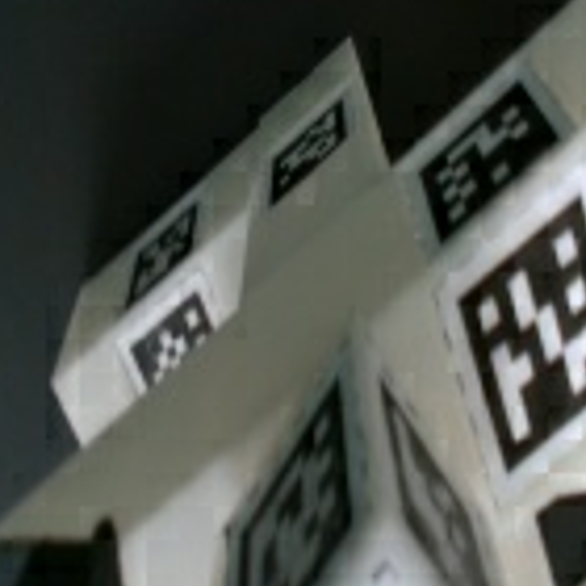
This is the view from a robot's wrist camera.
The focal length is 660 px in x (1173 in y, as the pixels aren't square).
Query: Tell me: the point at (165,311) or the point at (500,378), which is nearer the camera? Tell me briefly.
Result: The nearer one is the point at (500,378).
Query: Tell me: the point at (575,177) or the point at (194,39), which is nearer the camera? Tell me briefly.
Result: The nearer one is the point at (575,177).
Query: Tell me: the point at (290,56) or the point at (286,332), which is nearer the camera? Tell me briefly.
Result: The nearer one is the point at (286,332).
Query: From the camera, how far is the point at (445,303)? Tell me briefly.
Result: The depth is 3.8 inches.
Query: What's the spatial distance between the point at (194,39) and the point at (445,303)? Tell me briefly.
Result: roughly 4.4 inches
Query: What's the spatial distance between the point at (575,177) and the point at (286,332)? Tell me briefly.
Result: Around 1.9 inches.
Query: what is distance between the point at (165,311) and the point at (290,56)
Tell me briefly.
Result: 2.1 inches
